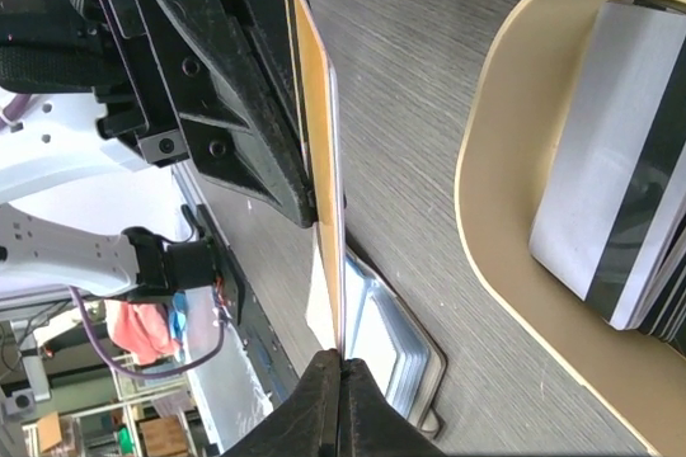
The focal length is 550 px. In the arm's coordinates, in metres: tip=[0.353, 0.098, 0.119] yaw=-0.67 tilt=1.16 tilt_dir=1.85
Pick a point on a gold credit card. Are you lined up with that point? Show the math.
Gold credit card: at (325, 131)
Where the gripper would land if lowered vertically: (524, 327)
Error right in the picture ≈ -0.007 m
Error up in the picture ≈ 0.062 m
Picture right, in the arm's axes = (cos(yaw), sin(yaw)) = (cos(-0.67), sin(-0.67)) = (0.784, -0.621)
Picture up, in the arm's axes = (-sin(yaw), cos(yaw)) = (0.621, 0.784)
Move = error right · picture right + error up · picture up = -0.007 · (0.784, -0.621) + 0.062 · (0.621, 0.784) = (0.033, 0.053) m
Target = tip + move = (0.353, 0.098) + (0.033, 0.053) = (0.386, 0.151) m
Length of the move = √(0.033² + 0.053²) = 0.062 m
Lined up (within 0.02 m)? 0.062 ≥ 0.02, so no
